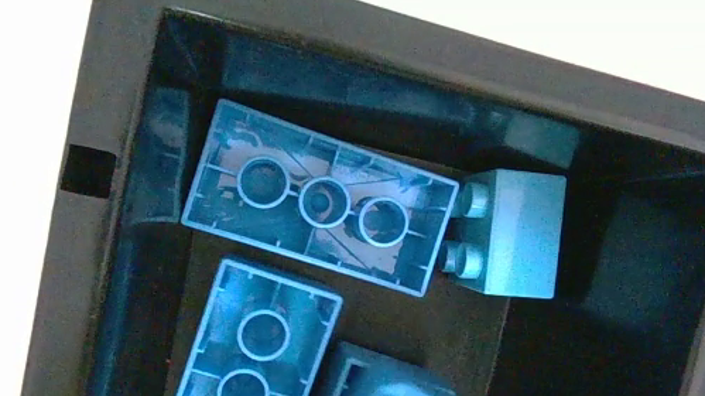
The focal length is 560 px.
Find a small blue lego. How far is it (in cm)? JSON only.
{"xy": [500, 249], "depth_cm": 13.8}
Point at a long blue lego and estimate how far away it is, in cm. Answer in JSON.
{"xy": [269, 320], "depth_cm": 14.3}
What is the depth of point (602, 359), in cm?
12.4
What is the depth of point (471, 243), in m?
0.145
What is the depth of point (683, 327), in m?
0.103
